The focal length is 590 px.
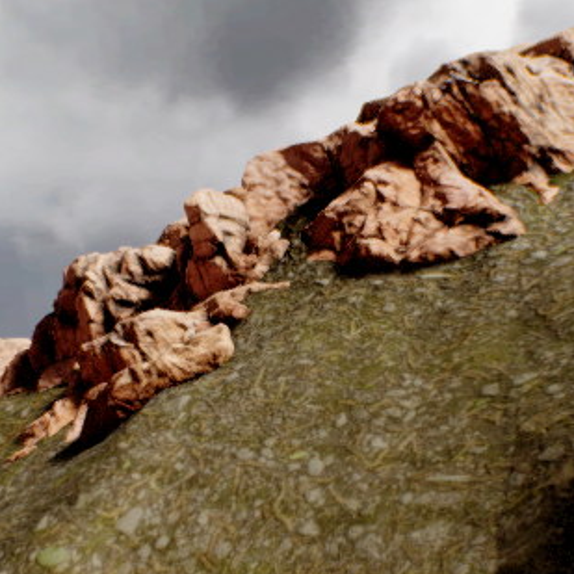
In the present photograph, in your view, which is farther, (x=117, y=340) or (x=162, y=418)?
(x=117, y=340)

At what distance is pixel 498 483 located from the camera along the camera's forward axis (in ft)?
68.6

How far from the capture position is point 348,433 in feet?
91.1

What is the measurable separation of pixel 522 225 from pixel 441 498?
25.7 meters

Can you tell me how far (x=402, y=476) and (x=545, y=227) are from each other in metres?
23.9

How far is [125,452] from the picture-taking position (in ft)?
100

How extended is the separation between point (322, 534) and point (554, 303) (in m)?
17.4

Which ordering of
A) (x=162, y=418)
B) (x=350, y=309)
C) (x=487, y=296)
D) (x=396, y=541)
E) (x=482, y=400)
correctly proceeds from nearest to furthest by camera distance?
(x=396, y=541), (x=482, y=400), (x=162, y=418), (x=487, y=296), (x=350, y=309)

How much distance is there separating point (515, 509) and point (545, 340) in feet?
37.3

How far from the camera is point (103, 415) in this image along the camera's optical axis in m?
35.9

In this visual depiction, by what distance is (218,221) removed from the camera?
5252 cm

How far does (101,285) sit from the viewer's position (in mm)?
57795

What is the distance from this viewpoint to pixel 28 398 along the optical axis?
55.0 metres

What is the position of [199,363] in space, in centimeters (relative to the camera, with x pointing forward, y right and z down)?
(3696, -554, 498)

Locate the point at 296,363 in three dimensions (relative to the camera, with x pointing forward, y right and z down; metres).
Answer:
(34.67, 0.51, 4.65)

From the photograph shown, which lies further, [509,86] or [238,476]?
[509,86]

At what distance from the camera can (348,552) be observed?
20.9m

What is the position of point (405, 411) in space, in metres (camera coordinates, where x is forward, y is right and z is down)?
(28.04, 5.65, 6.08)

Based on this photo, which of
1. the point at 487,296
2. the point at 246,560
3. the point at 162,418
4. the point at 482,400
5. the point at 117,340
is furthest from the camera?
the point at 117,340

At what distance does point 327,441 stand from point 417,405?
4.59 metres

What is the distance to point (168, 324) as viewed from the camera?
4594 cm

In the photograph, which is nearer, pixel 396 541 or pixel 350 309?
pixel 396 541

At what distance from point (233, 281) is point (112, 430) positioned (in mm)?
18374
